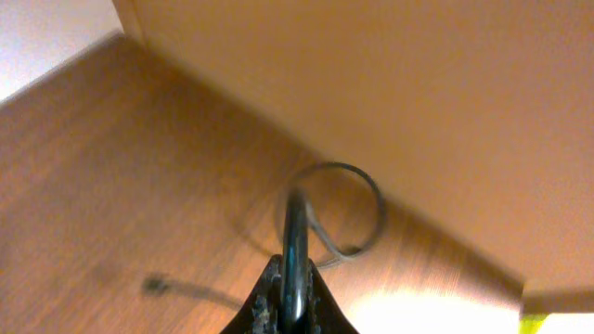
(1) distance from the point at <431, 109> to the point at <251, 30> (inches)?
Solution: approximately 9.5 in
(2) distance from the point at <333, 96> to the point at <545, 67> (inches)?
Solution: approximately 8.4 in
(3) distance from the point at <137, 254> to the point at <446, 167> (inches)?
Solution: approximately 15.9 in
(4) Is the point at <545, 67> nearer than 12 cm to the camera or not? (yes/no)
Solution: no
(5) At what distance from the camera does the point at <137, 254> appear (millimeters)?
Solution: approximately 385 mm
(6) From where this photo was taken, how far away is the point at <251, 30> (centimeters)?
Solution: approximately 38.5 cm
